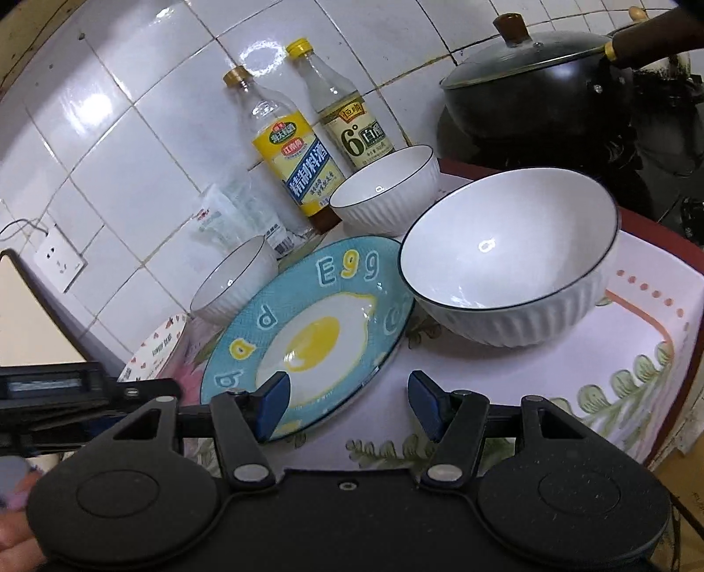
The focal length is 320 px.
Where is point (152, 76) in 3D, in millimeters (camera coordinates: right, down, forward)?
(-278, -327, 322)

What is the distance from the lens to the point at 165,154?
0.386 metres

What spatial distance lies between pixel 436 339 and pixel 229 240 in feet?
1.077

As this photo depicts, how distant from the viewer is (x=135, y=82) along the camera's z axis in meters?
0.318

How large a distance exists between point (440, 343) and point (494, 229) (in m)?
0.078

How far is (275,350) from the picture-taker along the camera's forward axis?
0.281m

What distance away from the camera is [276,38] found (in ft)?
1.131

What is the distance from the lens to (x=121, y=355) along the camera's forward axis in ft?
1.665

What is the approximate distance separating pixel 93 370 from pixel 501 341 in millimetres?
187

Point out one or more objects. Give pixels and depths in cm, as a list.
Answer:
- black pot [528, 101]: 23.0 cm

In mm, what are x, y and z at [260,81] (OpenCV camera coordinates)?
(-122, -314, 373)

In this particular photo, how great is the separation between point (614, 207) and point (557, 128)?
0.674ft

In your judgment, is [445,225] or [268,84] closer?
[445,225]

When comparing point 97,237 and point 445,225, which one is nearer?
point 445,225

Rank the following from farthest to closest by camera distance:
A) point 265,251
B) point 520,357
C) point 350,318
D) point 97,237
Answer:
point 97,237, point 265,251, point 350,318, point 520,357

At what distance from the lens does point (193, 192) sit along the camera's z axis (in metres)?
0.425

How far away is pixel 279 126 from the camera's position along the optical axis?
0.360 m

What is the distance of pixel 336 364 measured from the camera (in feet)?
0.742
